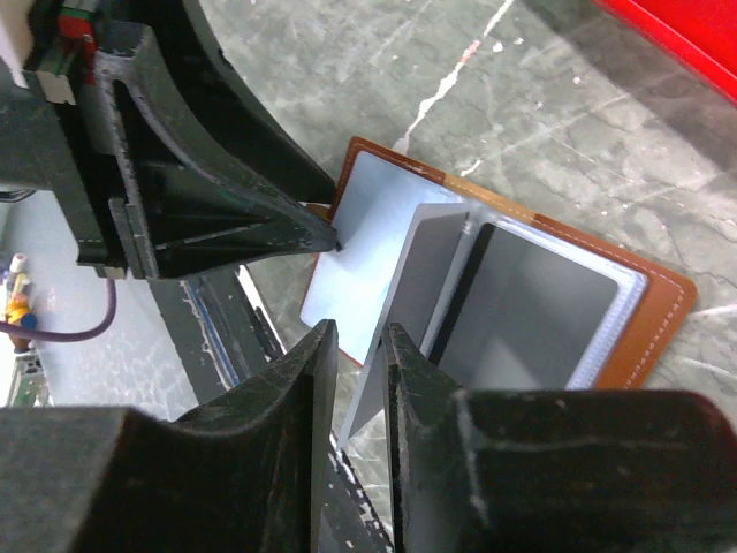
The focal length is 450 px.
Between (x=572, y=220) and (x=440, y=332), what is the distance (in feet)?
0.224

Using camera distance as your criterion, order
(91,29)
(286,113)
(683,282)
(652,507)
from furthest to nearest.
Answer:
(286,113)
(683,282)
(91,29)
(652,507)

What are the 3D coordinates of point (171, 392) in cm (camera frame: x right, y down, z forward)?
(-17.3, 10.0, 37.7)

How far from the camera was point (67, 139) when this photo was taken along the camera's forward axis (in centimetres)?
12.9

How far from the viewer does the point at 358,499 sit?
0.246m

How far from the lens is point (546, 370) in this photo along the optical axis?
6.49 inches

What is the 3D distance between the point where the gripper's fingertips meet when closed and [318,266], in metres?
0.086

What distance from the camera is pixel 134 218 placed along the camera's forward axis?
155 mm

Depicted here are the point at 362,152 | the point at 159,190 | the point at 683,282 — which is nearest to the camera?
the point at 683,282

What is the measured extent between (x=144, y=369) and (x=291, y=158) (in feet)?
0.981

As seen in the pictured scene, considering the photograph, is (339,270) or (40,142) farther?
(339,270)

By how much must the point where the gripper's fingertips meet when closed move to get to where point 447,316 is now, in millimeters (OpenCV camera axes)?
(32, 1, 39)

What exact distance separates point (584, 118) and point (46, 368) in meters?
0.737

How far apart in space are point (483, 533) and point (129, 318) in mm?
458

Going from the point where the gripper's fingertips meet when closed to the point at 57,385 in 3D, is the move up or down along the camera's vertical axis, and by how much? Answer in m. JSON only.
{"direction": "down", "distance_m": 0.133}

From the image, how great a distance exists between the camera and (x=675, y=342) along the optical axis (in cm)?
14.7

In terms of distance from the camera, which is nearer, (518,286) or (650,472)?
(650,472)

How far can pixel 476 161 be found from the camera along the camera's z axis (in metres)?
0.188

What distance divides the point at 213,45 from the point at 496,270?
5.49 inches

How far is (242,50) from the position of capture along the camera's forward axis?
0.286 meters

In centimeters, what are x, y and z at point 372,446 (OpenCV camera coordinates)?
(-0.2, 9.1, 23.8)

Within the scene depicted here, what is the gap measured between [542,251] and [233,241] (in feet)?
0.416

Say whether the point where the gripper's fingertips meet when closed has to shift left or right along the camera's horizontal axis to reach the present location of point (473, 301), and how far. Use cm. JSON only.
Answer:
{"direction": "right", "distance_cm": 4.2}

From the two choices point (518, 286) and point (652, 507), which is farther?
point (518, 286)

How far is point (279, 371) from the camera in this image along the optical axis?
3.92 inches

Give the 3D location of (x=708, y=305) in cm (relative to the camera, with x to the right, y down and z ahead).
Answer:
(10.4, 1.0, 14.0)

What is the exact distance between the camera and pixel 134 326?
1.362 feet
